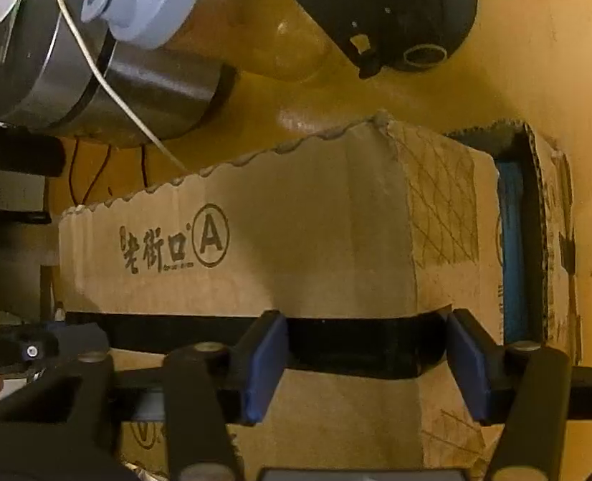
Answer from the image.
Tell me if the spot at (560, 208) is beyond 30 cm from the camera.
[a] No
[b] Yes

[a]

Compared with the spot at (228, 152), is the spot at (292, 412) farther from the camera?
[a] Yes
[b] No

[b]

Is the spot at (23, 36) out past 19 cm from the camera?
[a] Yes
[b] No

[a]

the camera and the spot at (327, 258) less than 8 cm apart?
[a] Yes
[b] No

[b]

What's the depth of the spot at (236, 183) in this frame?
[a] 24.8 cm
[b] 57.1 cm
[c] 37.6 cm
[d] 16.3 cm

[d]

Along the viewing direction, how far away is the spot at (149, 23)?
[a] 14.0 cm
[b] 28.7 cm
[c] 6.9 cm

[b]

